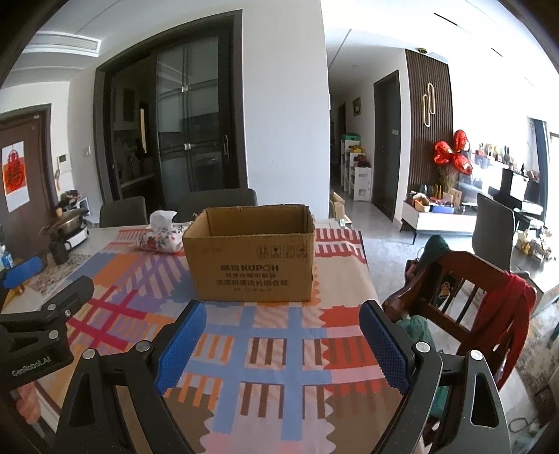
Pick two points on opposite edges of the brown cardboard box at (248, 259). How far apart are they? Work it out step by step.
Real span: about 20.4 cm
Edge pixels: (248, 206), (248, 301)
Span in pixels = 301 - 206 = 95 px
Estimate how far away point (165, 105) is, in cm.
133.1
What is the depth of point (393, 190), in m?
2.723
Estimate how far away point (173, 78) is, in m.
1.218
